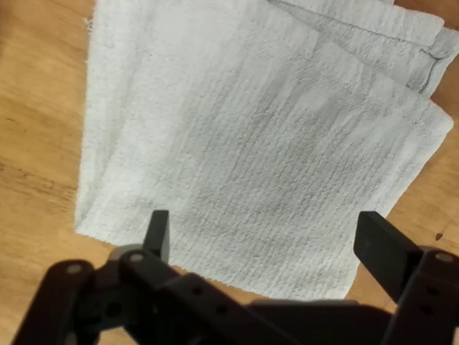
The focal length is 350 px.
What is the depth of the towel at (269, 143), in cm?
24.1
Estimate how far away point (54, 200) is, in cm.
26.0
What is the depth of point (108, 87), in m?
0.232
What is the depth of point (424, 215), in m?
0.264
